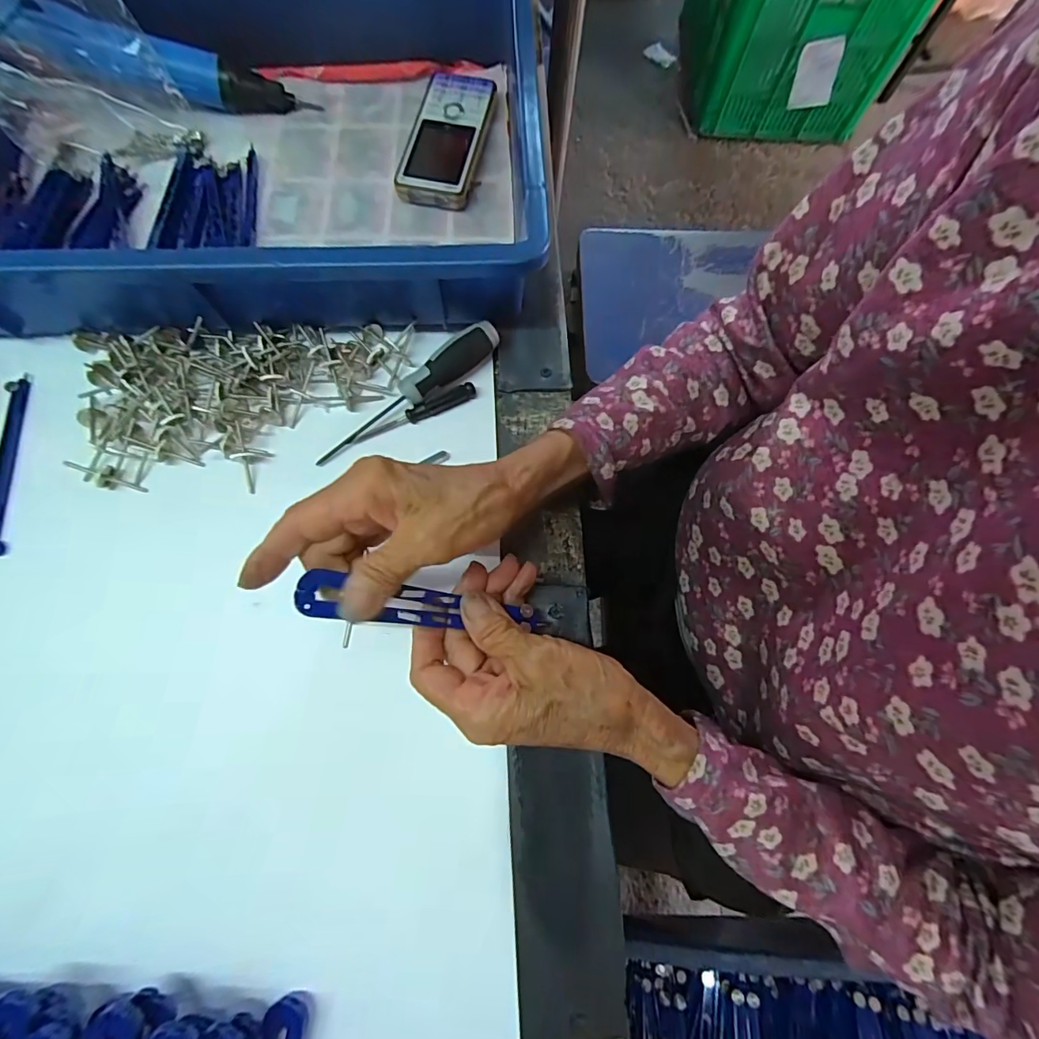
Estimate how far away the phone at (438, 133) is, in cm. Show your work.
Edge pixels: (468, 73), (427, 206)
True span parallel to the image plane ≈ 11.1 cm
Apparent span = √((468 - 427)² + (206 - 73)²) = 139 px
Focal length ≈ 480 px
Distance = focal length · true span / apparent span = 480 · 11.1 / 139 = 38.3 cm
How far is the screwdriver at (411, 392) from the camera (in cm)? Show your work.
Edge pixels: (316, 465), (496, 329)
True span parallel to the image plane ≈ 15.2 cm
Apparent span = √((496 - 316)² + (465 - 329)²) = 226 px
Distance = focal length · true span / apparent span = 480 · 15.2 / 226 = 32.3 cm
